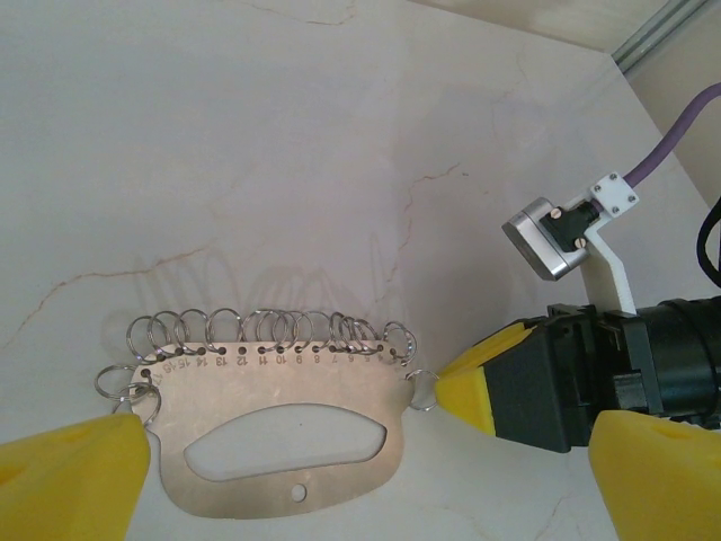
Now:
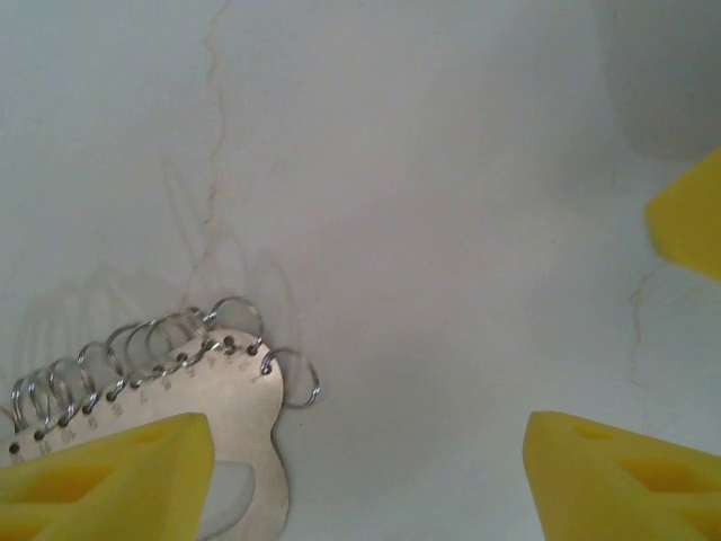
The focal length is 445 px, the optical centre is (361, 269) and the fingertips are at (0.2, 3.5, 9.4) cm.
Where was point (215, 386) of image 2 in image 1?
[378, 373]
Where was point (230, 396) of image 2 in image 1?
[385, 382]
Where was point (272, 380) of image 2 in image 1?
[410, 385]
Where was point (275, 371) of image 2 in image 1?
[413, 381]
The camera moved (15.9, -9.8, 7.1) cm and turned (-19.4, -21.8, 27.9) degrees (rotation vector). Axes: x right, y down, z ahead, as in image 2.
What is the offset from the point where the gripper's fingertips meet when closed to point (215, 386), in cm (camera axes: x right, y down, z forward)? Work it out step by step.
In image 1: (378, 373)
Lens distortion: small
Without the rotation = (378, 373) rotated by (19.4, 21.8, -27.9) degrees = (567, 161)
Disparity in x = 567 − 215 = 352 px
Pixels from centre = 567 − 361 = 206 px
Depth = (focal length × move right − pixels from centre × move ahead) ÷ disparity = (445 × 15.9 − 206 × 7.1) ÷ 352 = (7075.5 − 1462.6) ÷ 352 = 5612.9 ÷ 352 = 15.9 cm
Right of the camera = (x − centre x) × depth ÷ focal length = (215 − 361) × 15.9 ÷ 445 = -5.2 cm
Down from the camera = (y − centre y) × depth ÷ focal length = (386 − 269) × 15.9 ÷ 445 = 4.2 cm
Offset = (right, down, depth) − fingertips = (-5.2, 4.2, 15.9) − (0.2, 3.5, 9.4) = (-5.4, 0.7, 6.5) cm
If I closed now, would that point be between the fingertips? no
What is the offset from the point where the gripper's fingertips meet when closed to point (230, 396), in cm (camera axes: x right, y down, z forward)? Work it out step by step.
In image 1: (385, 382)
Lens distortion: small
Without the rotation = (385, 382) rotated by (19.4, 21.8, -27.9) degrees = (578, 166)
Disparity in x = 578 − 230 = 348 px
Pixels from centre = 578 − 361 = 217 px
Depth = (focal length × move right − pixels from centre × move ahead) ÷ disparity = (445 × 15.9 − 217 × 7.1) ÷ 348 = (7075.5 − 1540.7) ÷ 348 = 5534.8 ÷ 348 = 15.9 cm
Right of the camera = (x − centre x) × depth ÷ focal length = (230 − 361) × 15.9 ÷ 445 = -4.7 cm
Down from the camera = (y − centre y) × depth ÷ focal length = (396 − 269) × 15.9 ÷ 445 = 4.5 cm
Offset = (right, down, depth) − fingertips = (-4.7, 4.5, 15.9) − (0.2, 3.5, 9.4) = (-4.9, 1.0, 6.5) cm
If I closed now, would that point be between the fingertips? no
